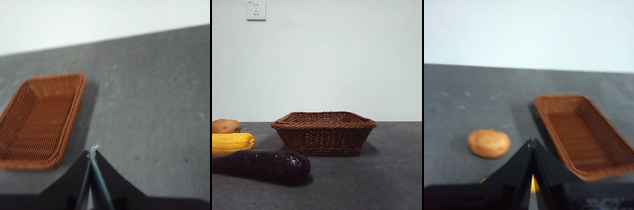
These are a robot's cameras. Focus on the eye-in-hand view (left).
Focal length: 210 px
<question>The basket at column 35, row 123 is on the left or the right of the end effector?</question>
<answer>left</answer>
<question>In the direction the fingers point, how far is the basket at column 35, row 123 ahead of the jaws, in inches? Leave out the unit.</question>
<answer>15.4</answer>
